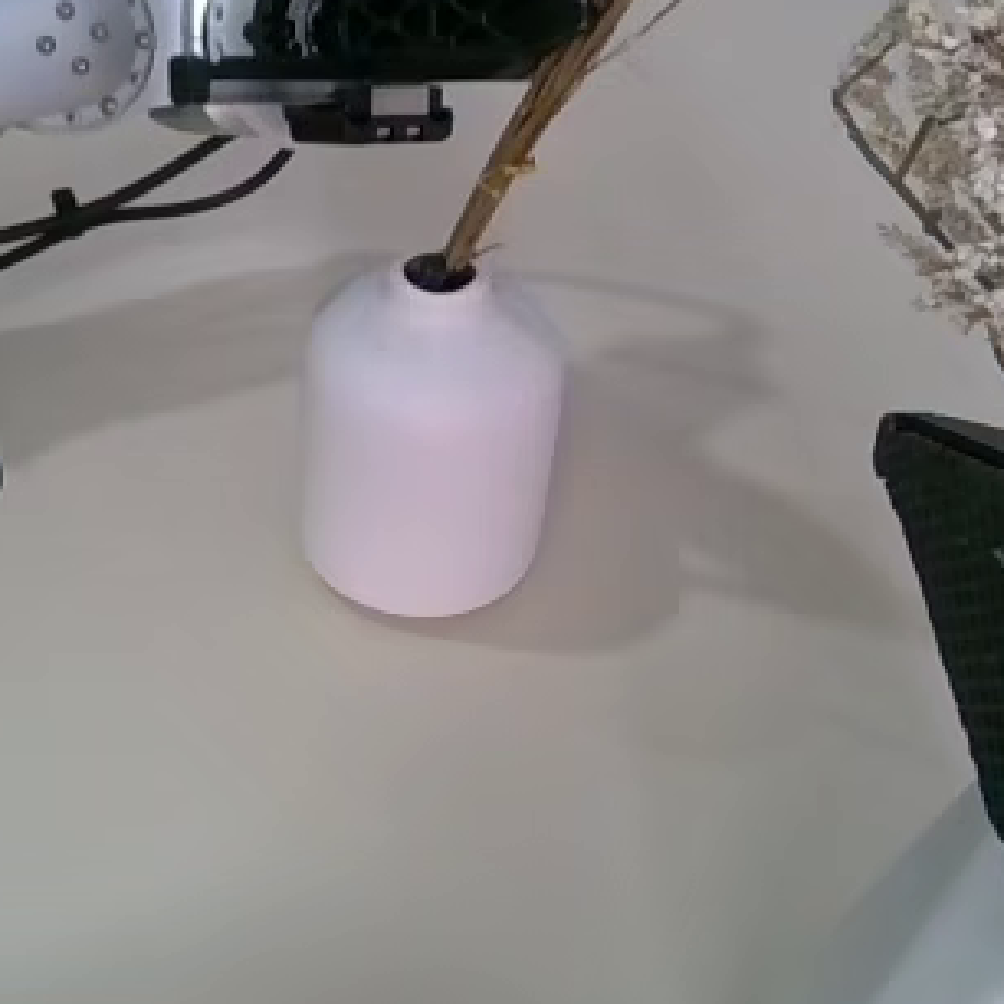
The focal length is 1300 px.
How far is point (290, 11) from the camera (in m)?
0.365
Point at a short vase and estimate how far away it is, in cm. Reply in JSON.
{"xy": [428, 431], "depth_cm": 34.6}
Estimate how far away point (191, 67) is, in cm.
38.9
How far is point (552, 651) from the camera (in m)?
0.382
